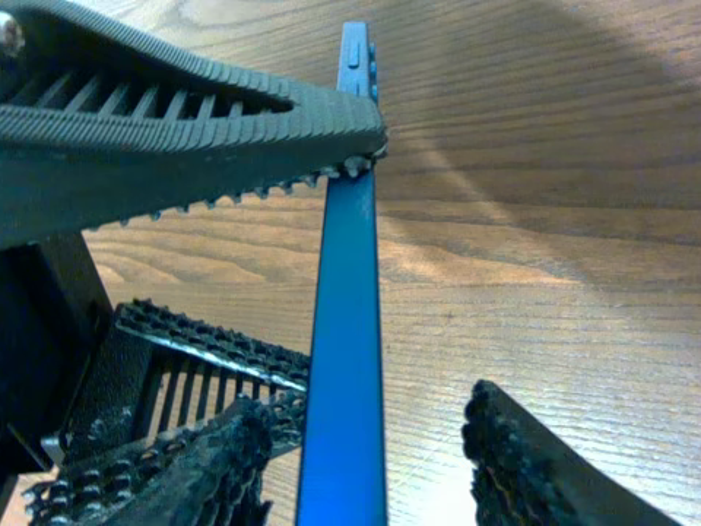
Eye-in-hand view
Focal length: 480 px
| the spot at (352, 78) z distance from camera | 112 mm |
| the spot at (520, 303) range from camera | 223 mm |
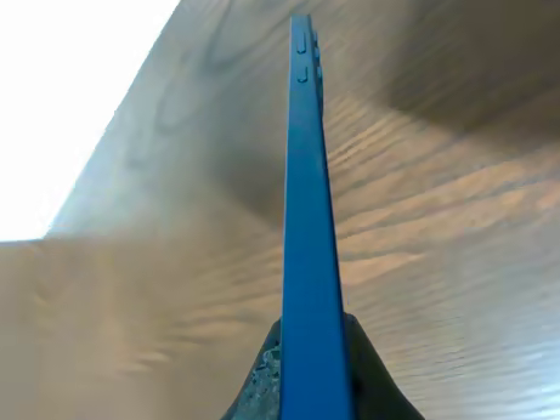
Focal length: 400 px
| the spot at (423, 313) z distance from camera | 227 mm |
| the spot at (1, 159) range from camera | 607 mm |
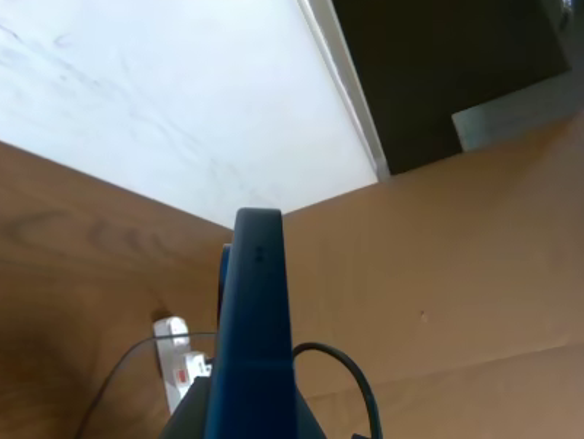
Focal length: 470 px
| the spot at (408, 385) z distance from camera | 955 mm |
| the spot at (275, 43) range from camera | 489 mm |
